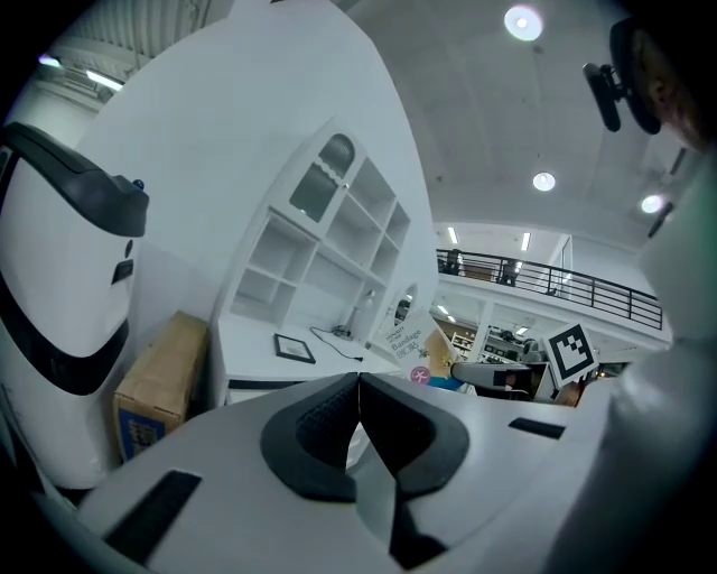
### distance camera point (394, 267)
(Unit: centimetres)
That's 132.1 cm.

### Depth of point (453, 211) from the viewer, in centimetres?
Looks like 492.5 cm.

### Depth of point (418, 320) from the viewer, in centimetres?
Depth: 26.3 cm.

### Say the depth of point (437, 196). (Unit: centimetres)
I'd estimate 483.2 cm.

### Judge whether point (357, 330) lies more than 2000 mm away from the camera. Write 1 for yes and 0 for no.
0

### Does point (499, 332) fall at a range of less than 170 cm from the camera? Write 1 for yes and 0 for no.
0

